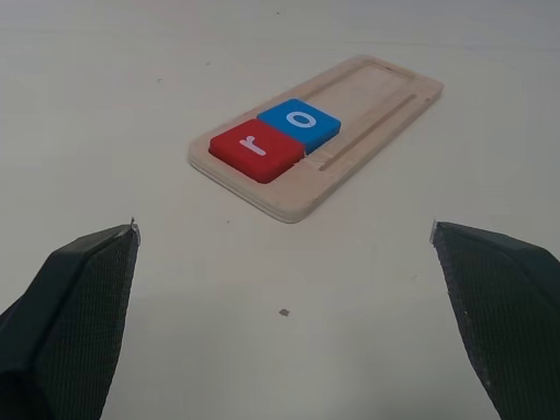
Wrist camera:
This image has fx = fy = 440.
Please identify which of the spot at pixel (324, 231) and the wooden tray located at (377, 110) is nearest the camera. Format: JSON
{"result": "spot at pixel (324, 231)"}

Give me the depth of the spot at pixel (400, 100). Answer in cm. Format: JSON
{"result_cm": 27.2}

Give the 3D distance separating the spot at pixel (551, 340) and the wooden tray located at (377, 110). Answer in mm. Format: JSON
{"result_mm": 207}

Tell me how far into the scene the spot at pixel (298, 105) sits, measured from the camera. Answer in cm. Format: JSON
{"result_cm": 23.2}

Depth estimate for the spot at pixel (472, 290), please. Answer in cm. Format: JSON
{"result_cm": 9.0}

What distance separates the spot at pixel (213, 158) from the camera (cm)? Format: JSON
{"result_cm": 19.6}

